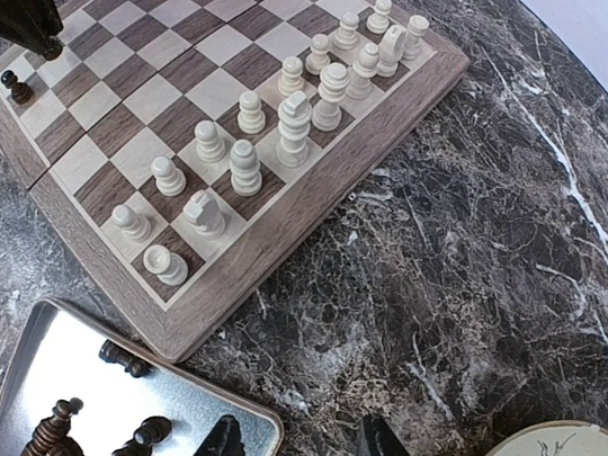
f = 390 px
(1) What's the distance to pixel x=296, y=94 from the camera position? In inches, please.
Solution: about 6.7 in
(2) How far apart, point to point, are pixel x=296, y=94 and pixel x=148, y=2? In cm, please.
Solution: about 18.4 cm
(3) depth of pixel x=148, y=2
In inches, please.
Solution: about 9.8 in
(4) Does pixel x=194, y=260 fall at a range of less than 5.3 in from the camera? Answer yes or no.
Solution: no
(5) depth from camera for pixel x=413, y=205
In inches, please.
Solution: about 9.6 in
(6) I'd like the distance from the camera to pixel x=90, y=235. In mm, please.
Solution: about 196 mm
